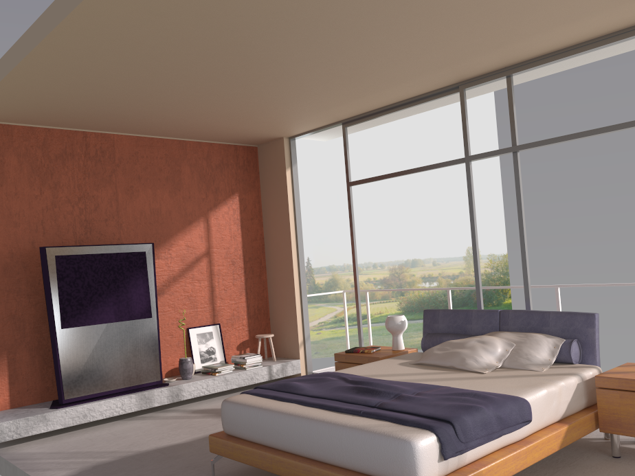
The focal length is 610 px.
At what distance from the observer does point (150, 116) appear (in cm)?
645

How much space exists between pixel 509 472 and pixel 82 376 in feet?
14.3

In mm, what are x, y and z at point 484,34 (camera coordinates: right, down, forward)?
(1292, -1581, 4726)

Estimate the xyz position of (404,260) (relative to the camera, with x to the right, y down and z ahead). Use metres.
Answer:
(3.57, 0.93, 24.95)

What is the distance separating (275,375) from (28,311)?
2.91m

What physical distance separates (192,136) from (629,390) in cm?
551

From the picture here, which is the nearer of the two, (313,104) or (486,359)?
(486,359)

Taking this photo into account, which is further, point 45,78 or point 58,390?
point 58,390

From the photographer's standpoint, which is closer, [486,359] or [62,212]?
[486,359]

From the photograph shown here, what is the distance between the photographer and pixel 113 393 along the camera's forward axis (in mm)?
6328

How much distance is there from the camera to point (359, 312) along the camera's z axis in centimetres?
720

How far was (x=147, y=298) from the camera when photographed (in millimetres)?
6672

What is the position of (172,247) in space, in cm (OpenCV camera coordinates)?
(-176, 12, 740)

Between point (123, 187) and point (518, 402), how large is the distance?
5.09 meters

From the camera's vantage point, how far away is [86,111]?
20.0 ft

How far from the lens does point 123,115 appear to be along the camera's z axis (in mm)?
6342

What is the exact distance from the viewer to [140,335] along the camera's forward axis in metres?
6.56

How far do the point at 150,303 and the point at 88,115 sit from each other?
6.83ft

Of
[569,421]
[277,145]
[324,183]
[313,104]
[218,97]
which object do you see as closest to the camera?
[569,421]

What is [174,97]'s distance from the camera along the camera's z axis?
5.83 metres

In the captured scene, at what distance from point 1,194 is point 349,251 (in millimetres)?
19246

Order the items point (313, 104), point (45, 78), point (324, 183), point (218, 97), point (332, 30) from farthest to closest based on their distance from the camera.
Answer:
point (324, 183), point (313, 104), point (218, 97), point (45, 78), point (332, 30)

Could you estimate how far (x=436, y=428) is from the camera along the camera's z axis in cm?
317
